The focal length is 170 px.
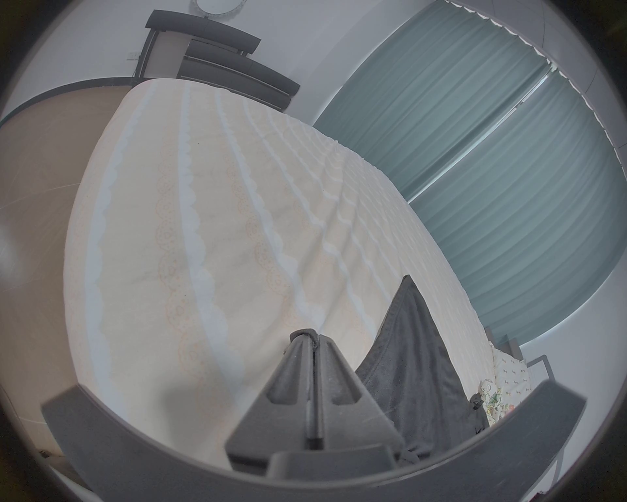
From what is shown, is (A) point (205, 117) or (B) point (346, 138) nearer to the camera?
(A) point (205, 117)

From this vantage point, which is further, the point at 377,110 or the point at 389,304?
the point at 377,110

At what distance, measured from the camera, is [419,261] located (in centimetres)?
46.1

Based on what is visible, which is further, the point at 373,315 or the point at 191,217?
the point at 373,315

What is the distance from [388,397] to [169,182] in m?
0.306

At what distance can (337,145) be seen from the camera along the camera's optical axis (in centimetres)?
68.5

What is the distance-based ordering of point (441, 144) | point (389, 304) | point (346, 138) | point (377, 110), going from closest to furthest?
point (389, 304) < point (441, 144) < point (377, 110) < point (346, 138)

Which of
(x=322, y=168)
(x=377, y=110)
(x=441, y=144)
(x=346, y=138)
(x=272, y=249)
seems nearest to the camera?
(x=272, y=249)

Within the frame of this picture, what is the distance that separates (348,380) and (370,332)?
0.465 feet

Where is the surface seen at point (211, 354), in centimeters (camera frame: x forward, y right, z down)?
(8.4, -6.2, 6.3)

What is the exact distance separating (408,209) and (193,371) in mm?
1125

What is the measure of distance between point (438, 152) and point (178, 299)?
1.803 m

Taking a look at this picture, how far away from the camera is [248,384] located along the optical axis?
8.6cm

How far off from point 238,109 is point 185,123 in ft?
0.622

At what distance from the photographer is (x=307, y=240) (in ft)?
0.652

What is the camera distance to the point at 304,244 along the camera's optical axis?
19.1cm

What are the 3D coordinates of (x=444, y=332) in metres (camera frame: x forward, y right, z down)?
(0.319, 0.315, 0.196)

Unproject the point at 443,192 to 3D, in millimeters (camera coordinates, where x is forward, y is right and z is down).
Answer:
(1185, 1118, -502)

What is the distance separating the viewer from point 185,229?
115 millimetres

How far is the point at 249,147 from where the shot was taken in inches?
9.53

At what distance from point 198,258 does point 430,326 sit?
0.365 m

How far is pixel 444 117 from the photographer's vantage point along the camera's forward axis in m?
0.997

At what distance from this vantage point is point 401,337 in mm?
200
